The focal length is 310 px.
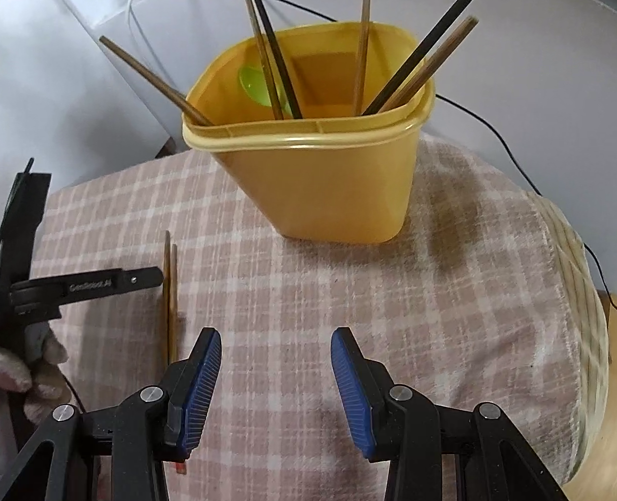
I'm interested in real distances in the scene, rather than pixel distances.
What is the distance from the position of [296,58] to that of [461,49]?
15.6 cm

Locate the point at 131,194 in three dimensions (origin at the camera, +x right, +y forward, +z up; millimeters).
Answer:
(-225, 343, 74)

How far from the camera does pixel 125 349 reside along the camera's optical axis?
252 mm

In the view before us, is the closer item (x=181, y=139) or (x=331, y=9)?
(x=331, y=9)

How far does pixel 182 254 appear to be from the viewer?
0.284m

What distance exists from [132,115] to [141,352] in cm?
48.0

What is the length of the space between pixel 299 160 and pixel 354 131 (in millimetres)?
36

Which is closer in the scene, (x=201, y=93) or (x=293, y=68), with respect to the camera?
(x=201, y=93)

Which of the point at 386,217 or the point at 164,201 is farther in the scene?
the point at 164,201

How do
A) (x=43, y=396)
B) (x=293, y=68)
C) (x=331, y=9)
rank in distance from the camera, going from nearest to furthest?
(x=43, y=396), (x=293, y=68), (x=331, y=9)

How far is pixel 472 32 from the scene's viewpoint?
191 mm

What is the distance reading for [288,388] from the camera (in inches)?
8.23

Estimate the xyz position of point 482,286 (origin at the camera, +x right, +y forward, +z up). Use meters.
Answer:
(0.132, 0.204, -0.026)

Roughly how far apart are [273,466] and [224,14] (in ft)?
1.492

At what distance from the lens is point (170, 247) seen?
0.291 m

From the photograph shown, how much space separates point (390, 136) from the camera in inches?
4.81

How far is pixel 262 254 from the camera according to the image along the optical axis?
26.4 centimetres

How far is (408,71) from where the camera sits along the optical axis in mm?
126

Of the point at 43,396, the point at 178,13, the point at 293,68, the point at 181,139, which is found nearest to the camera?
the point at 43,396

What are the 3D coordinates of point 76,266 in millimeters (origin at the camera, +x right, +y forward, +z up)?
(-300, 317, -21)

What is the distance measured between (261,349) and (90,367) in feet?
0.660

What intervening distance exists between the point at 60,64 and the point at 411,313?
1.979 feet

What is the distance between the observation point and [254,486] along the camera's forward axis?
17.8 centimetres
